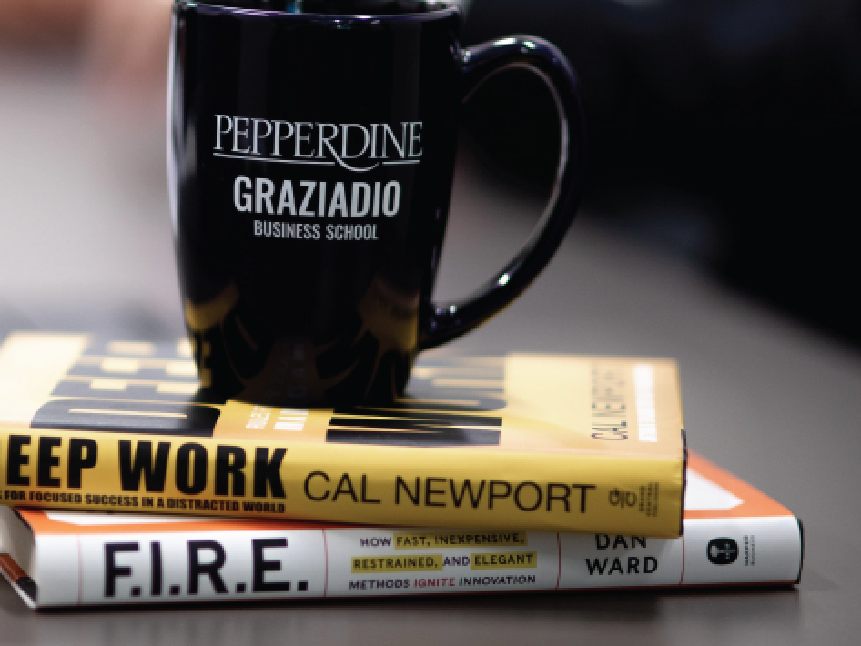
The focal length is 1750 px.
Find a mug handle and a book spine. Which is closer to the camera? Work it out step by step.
Mug handle: at (561, 186), depth ≈ 53.2 cm
Book spine: at (403, 565), depth ≈ 47.5 cm
Comparison: 47.5 < 53.2
Closer: book spine
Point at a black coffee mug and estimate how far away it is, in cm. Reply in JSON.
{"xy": [330, 184], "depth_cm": 50.2}
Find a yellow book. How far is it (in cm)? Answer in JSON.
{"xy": [328, 454], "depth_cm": 47.5}
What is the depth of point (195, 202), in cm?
52.2
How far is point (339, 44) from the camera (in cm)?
49.6
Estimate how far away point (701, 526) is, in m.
0.48
